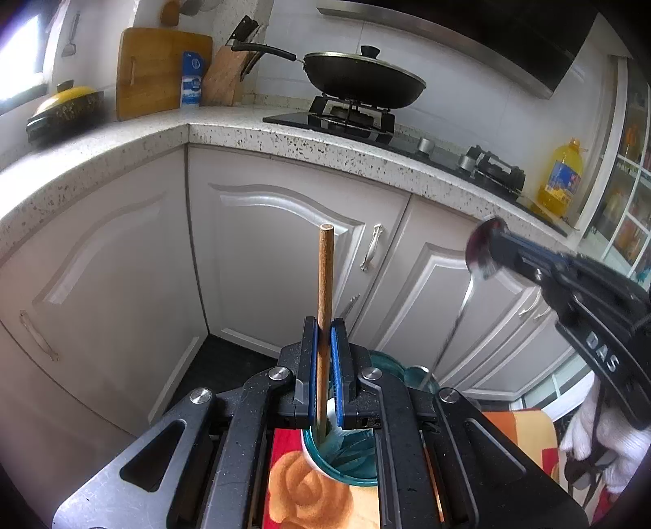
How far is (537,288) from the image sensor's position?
43.3cm

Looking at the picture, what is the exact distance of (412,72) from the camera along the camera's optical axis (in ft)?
2.131

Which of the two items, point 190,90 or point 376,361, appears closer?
point 376,361

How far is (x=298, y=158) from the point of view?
1.242 feet

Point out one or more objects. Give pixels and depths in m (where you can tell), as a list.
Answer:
- gas stove (346, 116): 0.549 m
- cutting board (158, 68)
- oil bottle (563, 175)
- wooden stick-like handle (325, 276)
- speckled counter (285, 140): 0.363 m
- knife block (224, 77): 0.578 m

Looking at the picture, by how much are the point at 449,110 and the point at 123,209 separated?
1001mm

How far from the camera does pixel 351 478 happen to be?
14.6cm

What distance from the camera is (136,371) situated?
1.395 feet

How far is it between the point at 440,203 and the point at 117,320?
2.076 feet

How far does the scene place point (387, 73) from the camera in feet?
1.306

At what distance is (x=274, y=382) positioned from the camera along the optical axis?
2.95 inches

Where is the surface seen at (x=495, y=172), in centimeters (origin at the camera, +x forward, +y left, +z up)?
(55.6, -49.5, 26.7)

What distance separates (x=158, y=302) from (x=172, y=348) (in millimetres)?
186

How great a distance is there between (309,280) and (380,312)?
185 mm

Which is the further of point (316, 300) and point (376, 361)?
point (316, 300)

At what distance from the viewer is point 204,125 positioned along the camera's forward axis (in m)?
0.365

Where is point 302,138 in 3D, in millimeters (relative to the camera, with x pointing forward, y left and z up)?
(358, 31, 200)

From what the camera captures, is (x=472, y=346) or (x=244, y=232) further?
(x=472, y=346)
